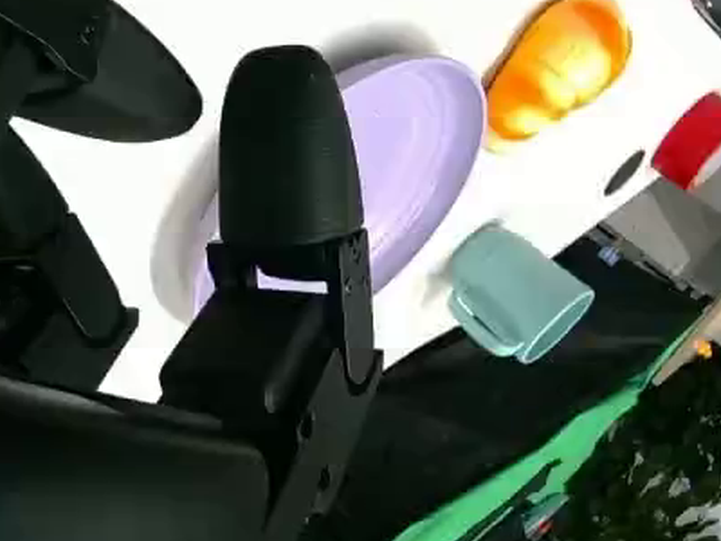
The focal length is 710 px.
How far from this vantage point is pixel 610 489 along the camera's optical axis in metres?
4.145

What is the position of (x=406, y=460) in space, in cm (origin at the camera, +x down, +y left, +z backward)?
(26.3, -6.2, -97.9)

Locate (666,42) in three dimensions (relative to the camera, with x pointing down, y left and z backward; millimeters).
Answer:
(-178, -236, -584)

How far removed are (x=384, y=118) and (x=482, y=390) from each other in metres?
0.770

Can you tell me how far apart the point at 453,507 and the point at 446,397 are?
162 mm

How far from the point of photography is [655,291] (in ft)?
4.166

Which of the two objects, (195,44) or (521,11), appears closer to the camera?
(195,44)

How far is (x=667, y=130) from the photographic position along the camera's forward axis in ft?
2.495

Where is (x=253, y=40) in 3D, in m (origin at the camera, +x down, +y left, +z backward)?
(-0.090, 0.042, -0.277)

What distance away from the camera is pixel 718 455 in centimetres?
395.5

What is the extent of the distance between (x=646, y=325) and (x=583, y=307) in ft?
2.311

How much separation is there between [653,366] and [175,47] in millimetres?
1113

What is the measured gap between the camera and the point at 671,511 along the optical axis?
4084mm

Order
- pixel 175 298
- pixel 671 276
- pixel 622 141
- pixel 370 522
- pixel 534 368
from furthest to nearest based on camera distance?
pixel 671 276 > pixel 534 368 > pixel 370 522 > pixel 622 141 > pixel 175 298

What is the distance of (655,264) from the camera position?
4.318ft

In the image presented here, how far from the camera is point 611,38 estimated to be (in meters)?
0.414

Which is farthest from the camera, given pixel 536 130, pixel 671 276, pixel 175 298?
pixel 671 276

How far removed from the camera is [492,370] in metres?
1.098

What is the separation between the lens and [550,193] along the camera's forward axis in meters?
0.638

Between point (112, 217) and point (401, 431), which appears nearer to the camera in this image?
point (112, 217)

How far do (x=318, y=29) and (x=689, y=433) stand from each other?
13.795 ft

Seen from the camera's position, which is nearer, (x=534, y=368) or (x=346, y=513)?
(x=346, y=513)

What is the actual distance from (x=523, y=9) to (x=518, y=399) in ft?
2.503
